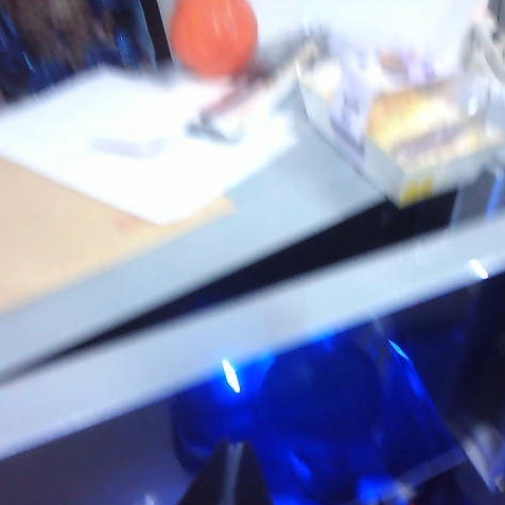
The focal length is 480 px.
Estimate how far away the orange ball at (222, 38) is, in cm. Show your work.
Physical span ≈ 7.5 cm
Edges: (170, 38), (258, 38)
Span in the image = 258 − 170 = 88 px
Depth = focal length × physical span ÷ span in the image = 480 × 7.5 ÷ 88 = 40.9 cm
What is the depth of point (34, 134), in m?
0.37
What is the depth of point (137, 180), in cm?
31.8
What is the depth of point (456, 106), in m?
0.30
